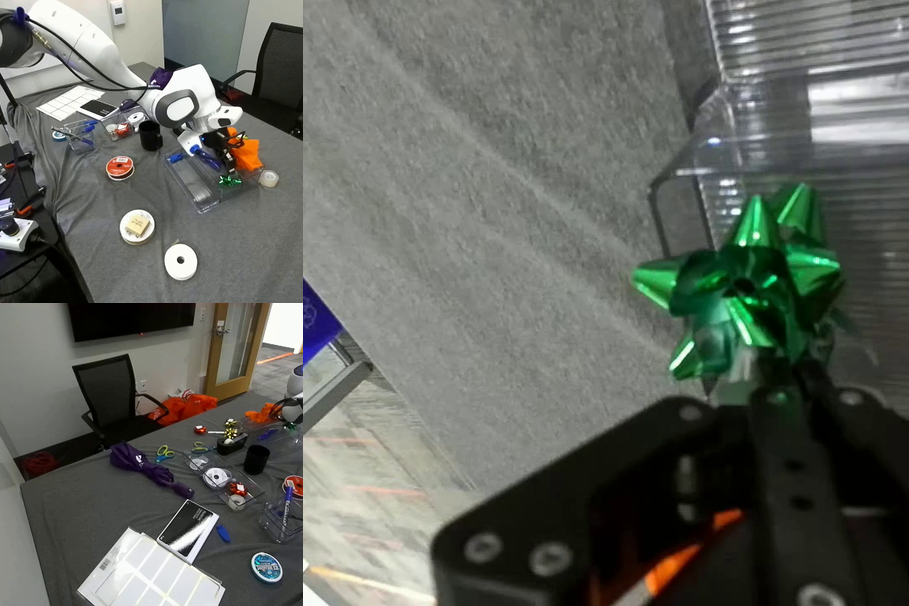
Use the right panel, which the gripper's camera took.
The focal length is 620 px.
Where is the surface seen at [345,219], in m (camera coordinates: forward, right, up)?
(0.363, -0.145, 0.046)

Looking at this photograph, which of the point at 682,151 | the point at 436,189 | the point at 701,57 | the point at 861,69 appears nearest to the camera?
the point at 861,69

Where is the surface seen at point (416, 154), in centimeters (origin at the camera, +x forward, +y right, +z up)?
(30.2, -8.8, 7.0)

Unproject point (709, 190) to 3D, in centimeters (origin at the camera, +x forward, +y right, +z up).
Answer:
(23.1, 3.9, 4.3)

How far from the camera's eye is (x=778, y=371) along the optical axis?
0.461 ft

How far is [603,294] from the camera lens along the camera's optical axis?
298mm

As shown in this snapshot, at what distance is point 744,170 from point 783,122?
24 mm

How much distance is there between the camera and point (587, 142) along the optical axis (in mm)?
249

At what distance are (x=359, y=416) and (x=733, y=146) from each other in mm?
2349

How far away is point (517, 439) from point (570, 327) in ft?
0.431

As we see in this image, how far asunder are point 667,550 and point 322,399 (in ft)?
6.887

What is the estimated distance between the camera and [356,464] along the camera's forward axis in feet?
8.697

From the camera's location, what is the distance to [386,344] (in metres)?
0.428

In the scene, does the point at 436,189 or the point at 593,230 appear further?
the point at 436,189

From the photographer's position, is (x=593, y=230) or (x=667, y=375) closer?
(x=593, y=230)

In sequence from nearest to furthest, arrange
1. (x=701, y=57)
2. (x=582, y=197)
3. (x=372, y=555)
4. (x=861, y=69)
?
1. (x=861, y=69)
2. (x=701, y=57)
3. (x=582, y=197)
4. (x=372, y=555)

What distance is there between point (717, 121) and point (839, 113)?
4.3cm

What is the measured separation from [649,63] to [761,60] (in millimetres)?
42

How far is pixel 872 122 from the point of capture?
0.585 ft

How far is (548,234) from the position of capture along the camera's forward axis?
29.1 centimetres

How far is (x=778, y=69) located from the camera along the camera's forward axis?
7.46 inches

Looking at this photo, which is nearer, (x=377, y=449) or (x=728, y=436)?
(x=728, y=436)

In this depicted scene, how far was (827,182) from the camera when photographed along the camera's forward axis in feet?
0.649
